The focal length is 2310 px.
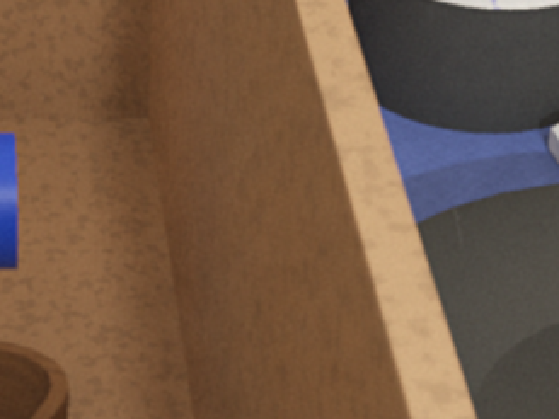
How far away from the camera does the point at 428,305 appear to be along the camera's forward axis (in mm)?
289

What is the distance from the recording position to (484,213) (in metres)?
0.589

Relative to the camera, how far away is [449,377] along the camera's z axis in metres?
0.277

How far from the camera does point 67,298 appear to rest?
570 millimetres
